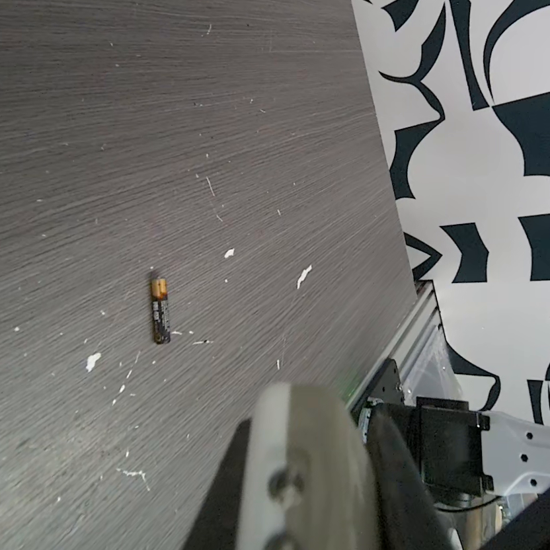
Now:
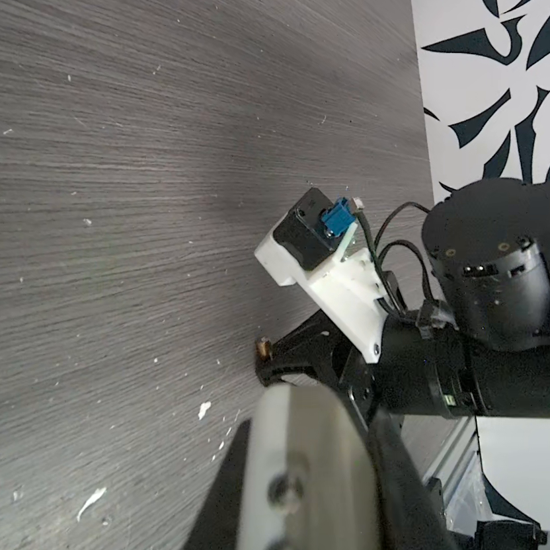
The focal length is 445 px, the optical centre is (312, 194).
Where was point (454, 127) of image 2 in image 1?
[387, 9]
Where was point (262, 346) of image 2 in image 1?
[158, 286]
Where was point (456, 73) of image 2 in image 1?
out of view
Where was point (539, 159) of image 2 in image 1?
[476, 31]
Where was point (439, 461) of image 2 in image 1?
[398, 338]
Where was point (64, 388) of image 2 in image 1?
out of view
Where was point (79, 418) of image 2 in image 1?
out of view
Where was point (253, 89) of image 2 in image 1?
[99, 11]
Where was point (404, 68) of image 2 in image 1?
out of view
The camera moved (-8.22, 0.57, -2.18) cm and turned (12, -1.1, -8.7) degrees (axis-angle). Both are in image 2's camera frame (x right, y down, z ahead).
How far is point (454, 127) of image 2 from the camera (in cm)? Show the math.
In image 1: (387, 9)
Lens distortion: small, but non-square pixels can throw off triangulation
Estimated depth ≈ 76.9 cm
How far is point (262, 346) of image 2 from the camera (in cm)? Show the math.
In image 1: (158, 286)
Lens distortion: small, but non-square pixels can throw off triangulation
Estimated depth ≈ 32.7 cm
